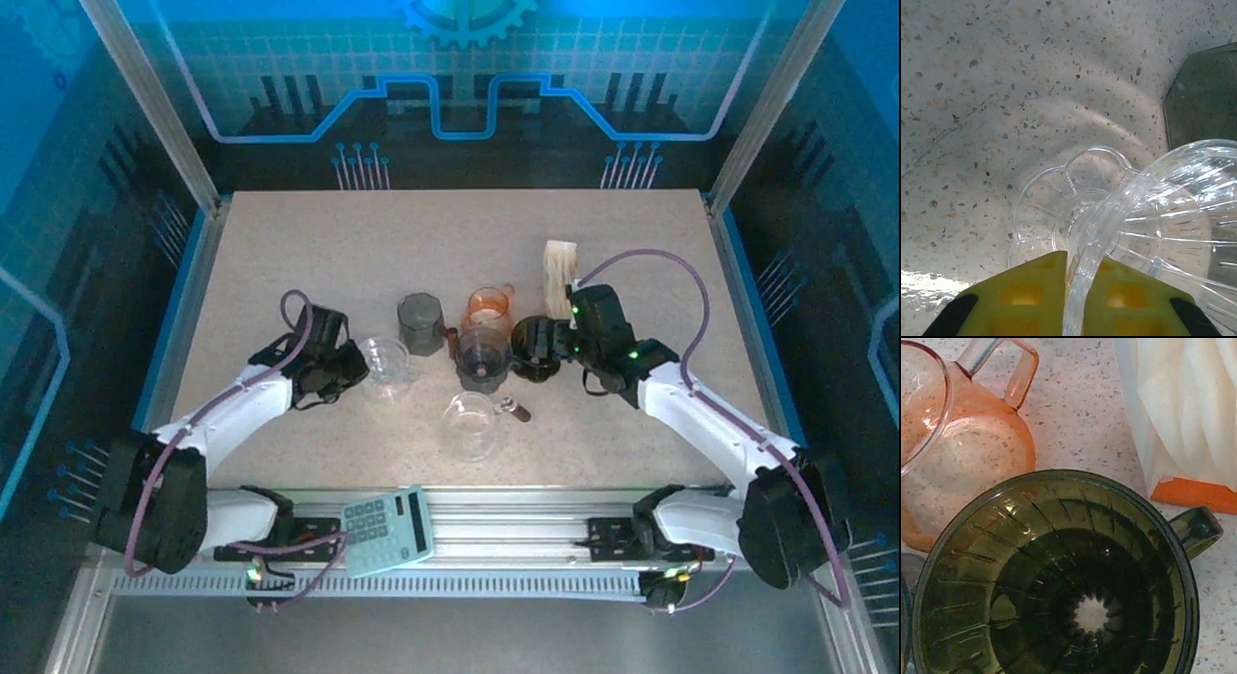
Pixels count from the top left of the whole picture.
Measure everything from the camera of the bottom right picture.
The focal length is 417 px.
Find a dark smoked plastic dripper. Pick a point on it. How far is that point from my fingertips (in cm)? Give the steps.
Where the fingertips would meet: pixel (1104, 647), depth: about 9.3 cm
Dark smoked plastic dripper: pixel (1065, 616), depth: about 22.0 cm
Ahead = object depth - fingertip depth = 22.0 - 9.3 = 12.7 cm
Right of the fingertips: about -1.9 cm
Down from the fingertips: about 3.1 cm
Distance = sqrt(ahead^2 + right^2 + down^2) = sqrt(12.7^2 + (-1.9)^2 + 3.1^2) = 13.2 cm
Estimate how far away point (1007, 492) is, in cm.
16.4
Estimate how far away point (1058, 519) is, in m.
0.18
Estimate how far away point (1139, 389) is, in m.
0.19
